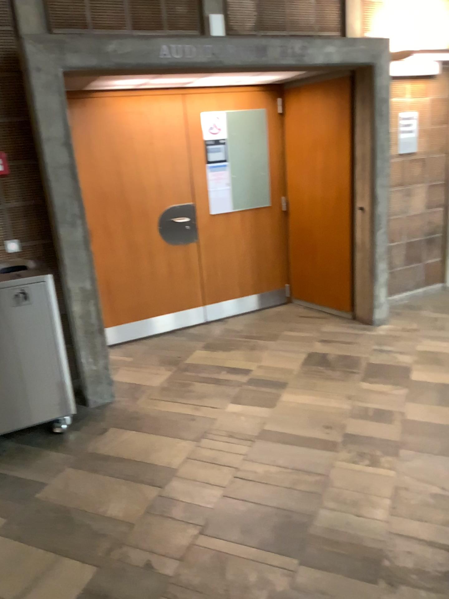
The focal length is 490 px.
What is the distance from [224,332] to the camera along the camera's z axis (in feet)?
14.6

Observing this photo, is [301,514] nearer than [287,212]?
Yes

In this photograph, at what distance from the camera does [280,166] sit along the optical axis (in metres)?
4.73

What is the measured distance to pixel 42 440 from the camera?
9.65 feet

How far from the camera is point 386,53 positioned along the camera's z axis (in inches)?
149

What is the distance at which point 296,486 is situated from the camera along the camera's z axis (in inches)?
93.0

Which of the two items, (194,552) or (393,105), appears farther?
(393,105)

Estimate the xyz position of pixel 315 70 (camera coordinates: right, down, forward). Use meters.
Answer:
(0.68, -1.63, 3.62)

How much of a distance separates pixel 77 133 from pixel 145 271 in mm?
1263

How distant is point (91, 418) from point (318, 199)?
2685mm

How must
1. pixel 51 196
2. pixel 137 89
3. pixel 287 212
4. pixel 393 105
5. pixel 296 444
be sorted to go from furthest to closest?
pixel 287 212 → pixel 393 105 → pixel 137 89 → pixel 51 196 → pixel 296 444

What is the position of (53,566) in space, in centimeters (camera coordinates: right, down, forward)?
(-70, 112, 202)

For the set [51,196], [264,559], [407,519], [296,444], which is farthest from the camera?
[51,196]

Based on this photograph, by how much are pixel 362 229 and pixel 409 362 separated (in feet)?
3.98

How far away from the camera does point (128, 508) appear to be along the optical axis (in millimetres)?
2311

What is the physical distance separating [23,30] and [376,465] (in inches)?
121

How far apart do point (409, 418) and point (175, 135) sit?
2882 mm

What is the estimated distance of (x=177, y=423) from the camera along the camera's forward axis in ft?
9.88

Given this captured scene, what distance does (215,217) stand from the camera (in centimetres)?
455

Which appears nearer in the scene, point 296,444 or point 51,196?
point 296,444

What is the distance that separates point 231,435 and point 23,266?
1.73 meters

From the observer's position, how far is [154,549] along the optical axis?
2059mm

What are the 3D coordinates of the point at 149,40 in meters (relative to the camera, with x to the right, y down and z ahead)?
(-0.45, -1.54, 3.00)
